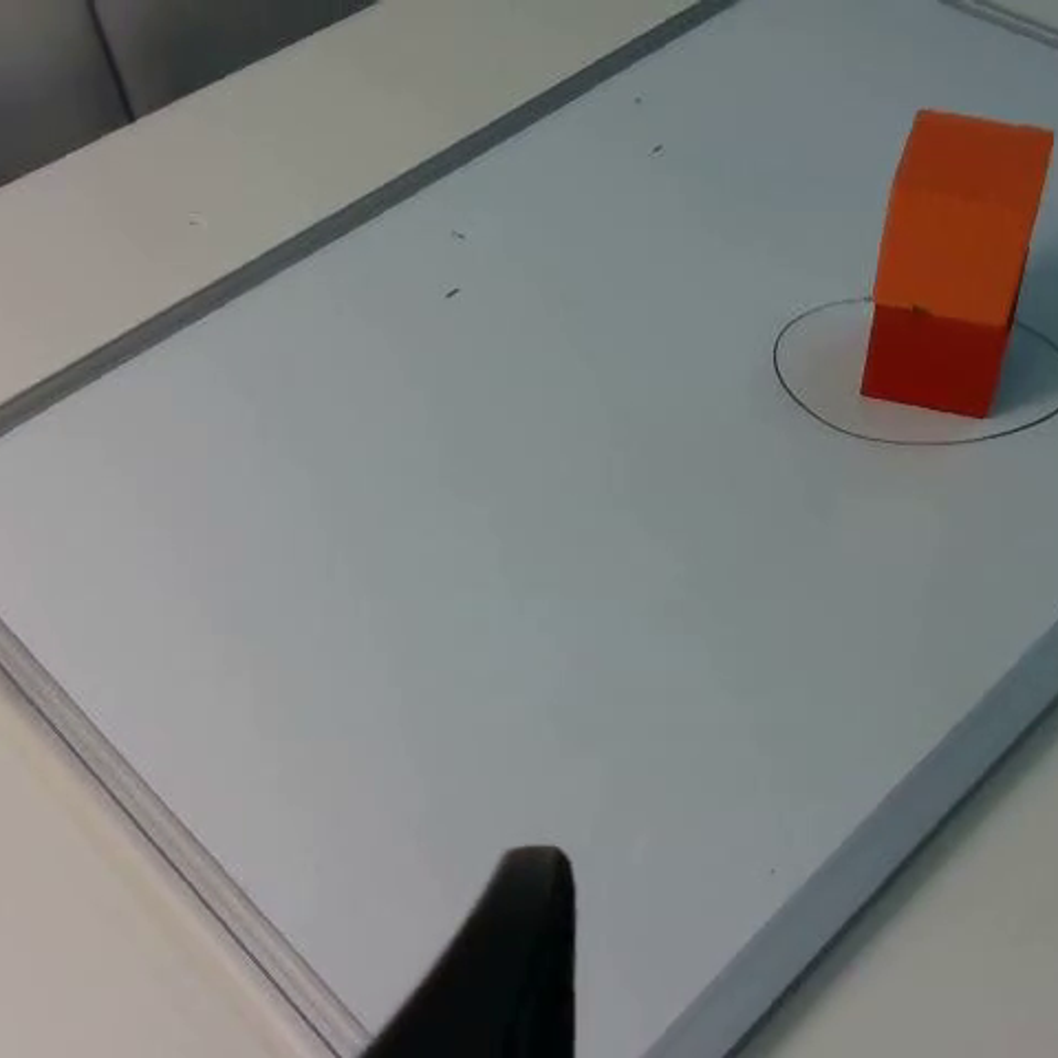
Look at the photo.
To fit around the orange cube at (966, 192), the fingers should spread 5 cm.
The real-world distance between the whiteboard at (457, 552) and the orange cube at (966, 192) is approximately 22 cm.
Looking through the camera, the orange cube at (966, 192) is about 46 cm away.
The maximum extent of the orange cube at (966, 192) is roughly 11 cm.
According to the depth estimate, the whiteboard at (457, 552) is 51 cm from the camera.
